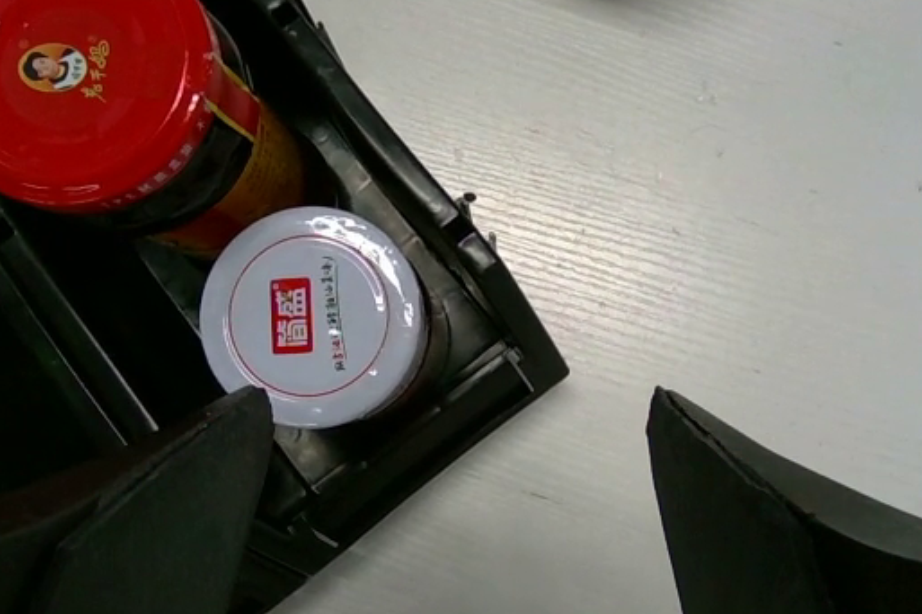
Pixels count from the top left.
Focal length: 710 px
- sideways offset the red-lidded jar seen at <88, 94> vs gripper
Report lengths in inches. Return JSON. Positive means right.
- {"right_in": -3.3}
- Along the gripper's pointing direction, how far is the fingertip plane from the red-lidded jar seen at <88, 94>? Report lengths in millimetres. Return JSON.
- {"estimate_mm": 59}
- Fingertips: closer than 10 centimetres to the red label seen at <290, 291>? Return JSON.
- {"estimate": true}
